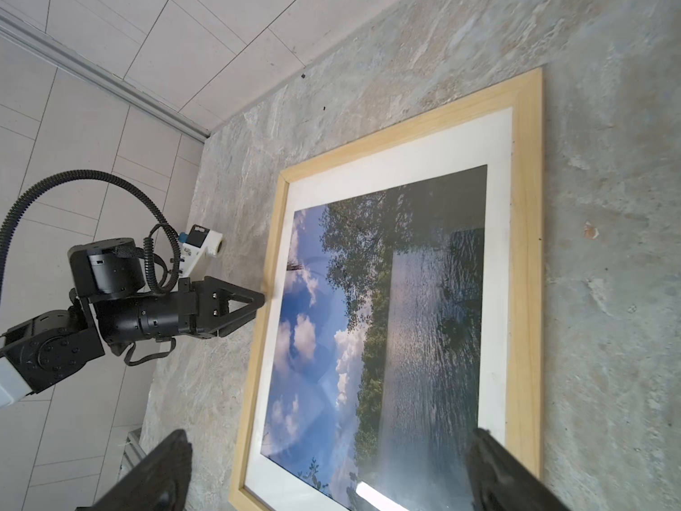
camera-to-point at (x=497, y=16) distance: 31.7 centimetres.
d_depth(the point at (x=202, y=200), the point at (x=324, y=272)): 33.9 centimetres.
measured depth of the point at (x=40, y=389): 30.5 centimetres.
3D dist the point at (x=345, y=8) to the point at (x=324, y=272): 36.8 centimetres.
